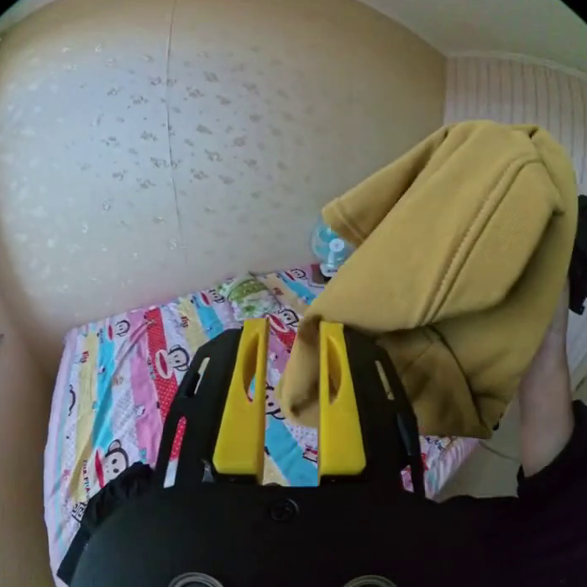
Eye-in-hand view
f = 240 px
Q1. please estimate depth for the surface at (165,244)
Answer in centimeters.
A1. Roughly 158.4 cm.

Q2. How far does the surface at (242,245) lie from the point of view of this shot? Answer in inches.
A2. Approximately 74.1 in.

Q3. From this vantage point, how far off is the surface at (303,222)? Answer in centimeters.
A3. It's 203.9 cm away.

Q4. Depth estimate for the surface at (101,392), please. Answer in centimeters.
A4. I'd say 98.2 cm.

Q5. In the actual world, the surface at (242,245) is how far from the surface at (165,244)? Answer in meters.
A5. Straight line: 0.600 m.

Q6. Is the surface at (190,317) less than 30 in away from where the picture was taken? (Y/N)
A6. N

